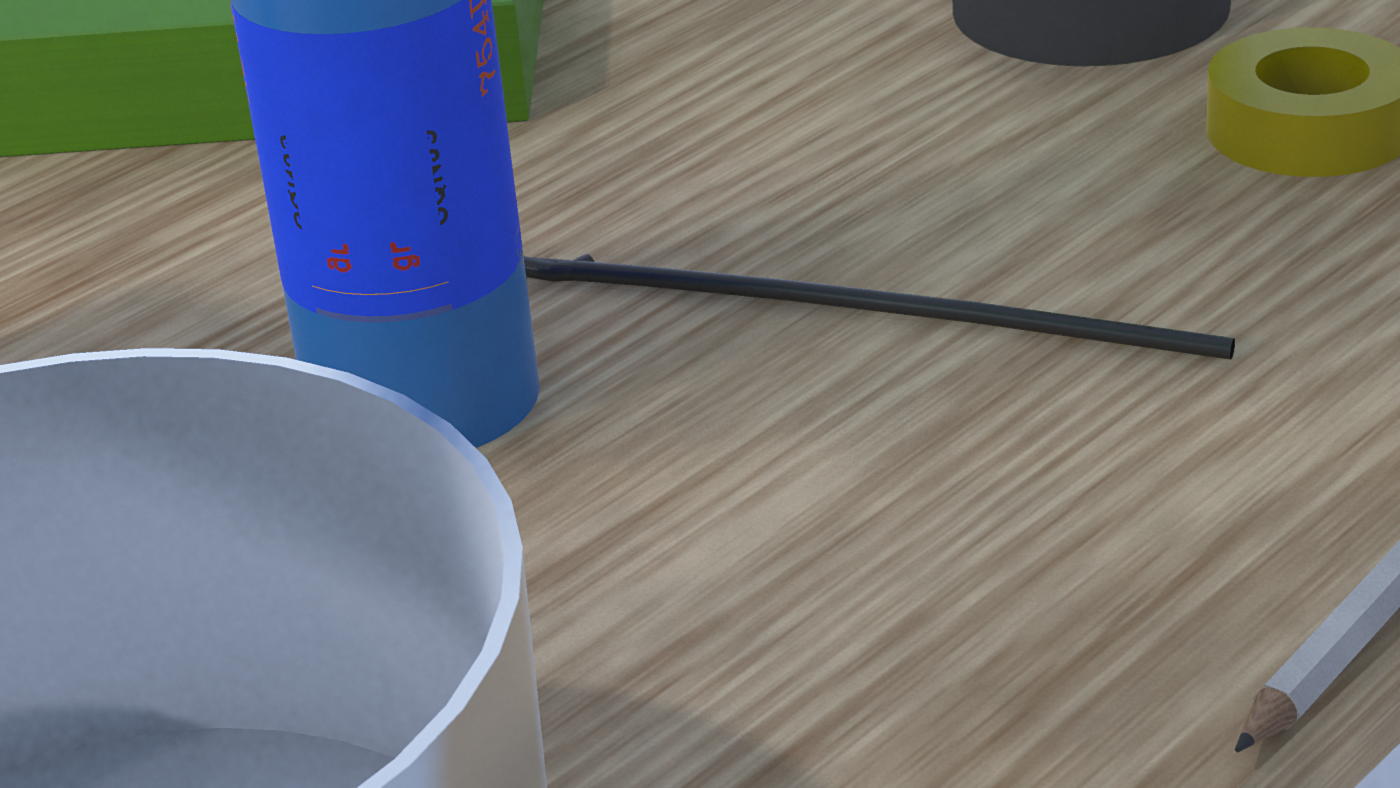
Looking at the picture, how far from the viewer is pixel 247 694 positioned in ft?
1.849

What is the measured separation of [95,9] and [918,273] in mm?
274

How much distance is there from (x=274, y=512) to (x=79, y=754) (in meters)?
0.075

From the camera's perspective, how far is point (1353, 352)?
0.670 m

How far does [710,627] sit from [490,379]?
100mm

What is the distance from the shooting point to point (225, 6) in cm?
81.0

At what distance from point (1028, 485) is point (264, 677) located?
18.6 cm

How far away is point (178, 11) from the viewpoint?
2.655 feet

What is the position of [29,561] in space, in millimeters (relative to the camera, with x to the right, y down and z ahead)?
(-136, 34, 544)

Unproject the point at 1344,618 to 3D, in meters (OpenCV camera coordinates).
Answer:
(0.135, 0.047, 0.562)

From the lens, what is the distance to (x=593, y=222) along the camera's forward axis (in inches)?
29.87

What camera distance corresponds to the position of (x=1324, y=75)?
78.0 centimetres

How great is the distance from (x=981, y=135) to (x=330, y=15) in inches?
9.89

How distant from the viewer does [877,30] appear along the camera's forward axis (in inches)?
33.63

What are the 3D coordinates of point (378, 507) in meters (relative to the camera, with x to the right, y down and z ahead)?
(-0.062, 0.022, 0.520)

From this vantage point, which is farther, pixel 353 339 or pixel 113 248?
pixel 113 248

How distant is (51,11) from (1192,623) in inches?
16.51

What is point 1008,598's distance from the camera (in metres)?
0.594

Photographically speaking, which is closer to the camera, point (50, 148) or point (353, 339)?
point (353, 339)

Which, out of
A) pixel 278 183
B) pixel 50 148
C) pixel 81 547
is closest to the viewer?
pixel 81 547

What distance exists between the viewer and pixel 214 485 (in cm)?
53.7

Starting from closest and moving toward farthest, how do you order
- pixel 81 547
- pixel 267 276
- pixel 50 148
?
1. pixel 81 547
2. pixel 267 276
3. pixel 50 148

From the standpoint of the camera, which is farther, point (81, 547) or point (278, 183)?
point (278, 183)
